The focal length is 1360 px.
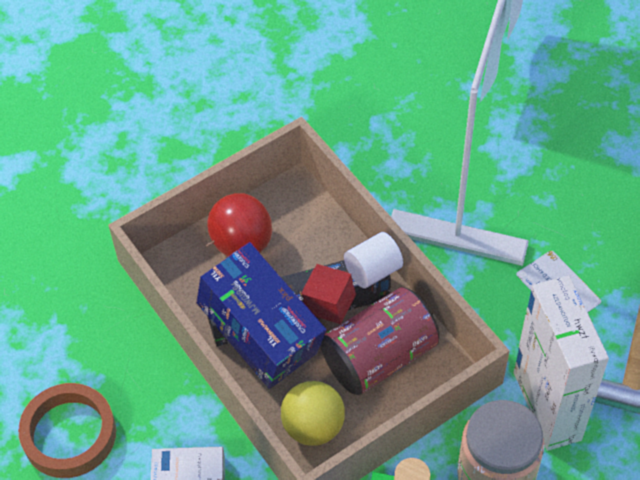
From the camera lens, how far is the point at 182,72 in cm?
172.3

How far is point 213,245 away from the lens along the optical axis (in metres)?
1.576

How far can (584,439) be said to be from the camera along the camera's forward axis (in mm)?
1436

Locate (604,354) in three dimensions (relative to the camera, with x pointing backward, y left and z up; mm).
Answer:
(-1283, -268, -108)

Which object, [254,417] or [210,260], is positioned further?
[210,260]

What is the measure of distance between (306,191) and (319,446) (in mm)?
329

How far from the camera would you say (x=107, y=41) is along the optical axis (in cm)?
175.4

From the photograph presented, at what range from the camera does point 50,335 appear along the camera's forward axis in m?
1.518

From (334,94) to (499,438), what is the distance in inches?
21.66

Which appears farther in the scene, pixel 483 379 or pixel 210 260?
pixel 210 260

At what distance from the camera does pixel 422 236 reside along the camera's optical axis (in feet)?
5.139

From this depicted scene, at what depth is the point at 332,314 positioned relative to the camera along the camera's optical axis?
1.442 metres

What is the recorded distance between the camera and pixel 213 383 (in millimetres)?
1455

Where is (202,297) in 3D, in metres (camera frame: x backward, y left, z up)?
(-1.448, 0.125, -0.061)

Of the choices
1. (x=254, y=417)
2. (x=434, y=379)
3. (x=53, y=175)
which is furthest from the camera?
(x=53, y=175)

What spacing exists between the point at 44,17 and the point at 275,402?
2.107ft

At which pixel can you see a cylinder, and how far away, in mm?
(373, 260), 1456 mm

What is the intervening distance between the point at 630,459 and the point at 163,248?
57.1 centimetres

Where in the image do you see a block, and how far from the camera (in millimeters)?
(329, 293), 1429 millimeters
